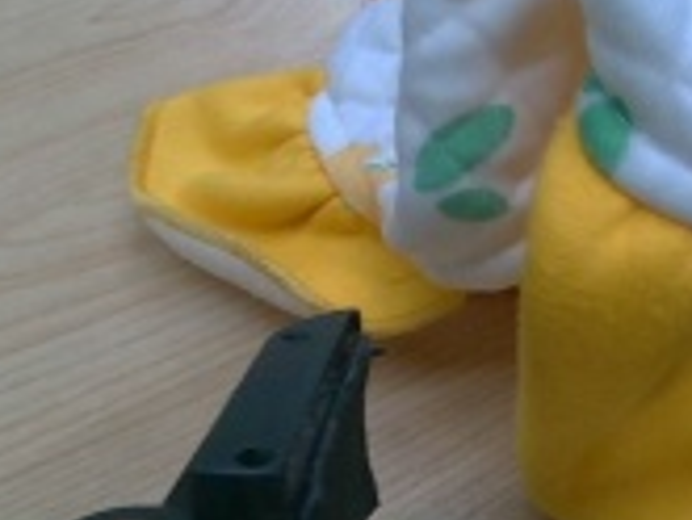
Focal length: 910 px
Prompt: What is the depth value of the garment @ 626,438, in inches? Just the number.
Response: 3.9

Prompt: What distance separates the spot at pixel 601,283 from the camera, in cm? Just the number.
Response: 9.3

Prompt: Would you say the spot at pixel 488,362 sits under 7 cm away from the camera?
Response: no

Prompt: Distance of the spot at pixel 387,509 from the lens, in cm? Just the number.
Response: 13.6

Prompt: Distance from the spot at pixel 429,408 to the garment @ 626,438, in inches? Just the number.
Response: 2.0

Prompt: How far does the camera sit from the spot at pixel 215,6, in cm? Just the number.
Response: 21.4

